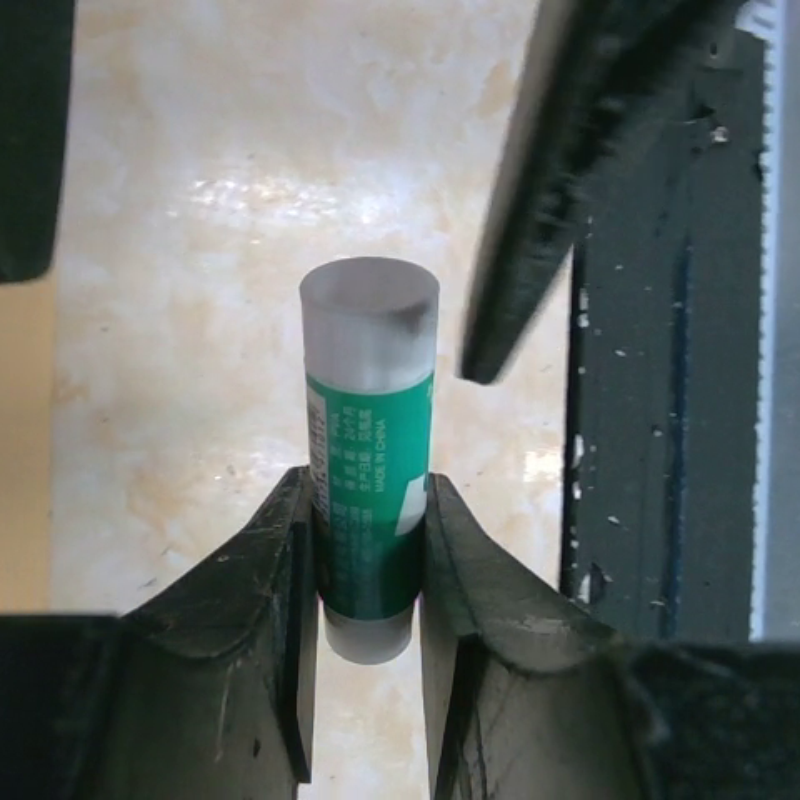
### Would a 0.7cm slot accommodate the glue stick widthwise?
No

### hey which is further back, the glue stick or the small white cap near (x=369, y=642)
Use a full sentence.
Between the small white cap near (x=369, y=642) and the glue stick, the one that lies farther from the camera is the small white cap.

